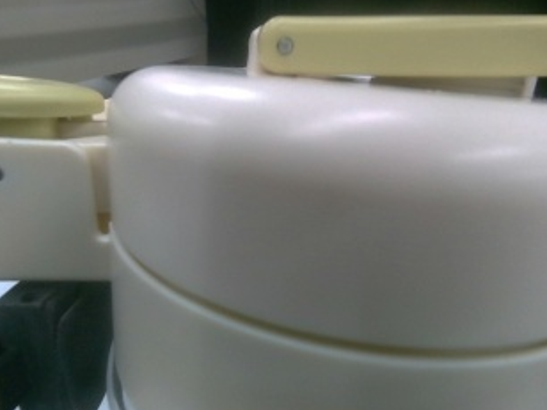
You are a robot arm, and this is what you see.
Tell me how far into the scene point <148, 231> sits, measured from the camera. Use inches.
Around 2.1 inches.
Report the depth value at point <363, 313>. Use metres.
The depth is 0.048 metres.
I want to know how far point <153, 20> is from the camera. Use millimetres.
Approximately 1326 millimetres.
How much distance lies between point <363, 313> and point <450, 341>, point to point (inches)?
About 0.5 inches.
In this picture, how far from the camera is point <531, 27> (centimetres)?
It's about 5.0 centimetres away.
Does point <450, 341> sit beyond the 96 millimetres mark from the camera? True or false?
False.
